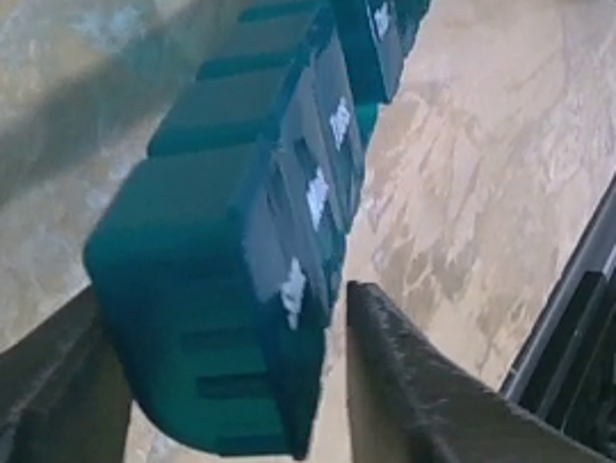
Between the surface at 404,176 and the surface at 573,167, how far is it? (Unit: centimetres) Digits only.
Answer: 21.2
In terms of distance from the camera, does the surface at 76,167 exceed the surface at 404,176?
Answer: no
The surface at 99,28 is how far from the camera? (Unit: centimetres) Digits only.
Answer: 19.3
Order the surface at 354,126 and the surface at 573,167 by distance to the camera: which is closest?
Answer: surface at 354,126
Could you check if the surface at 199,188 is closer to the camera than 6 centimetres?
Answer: no
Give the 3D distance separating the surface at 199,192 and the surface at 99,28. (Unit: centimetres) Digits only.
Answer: 8.6
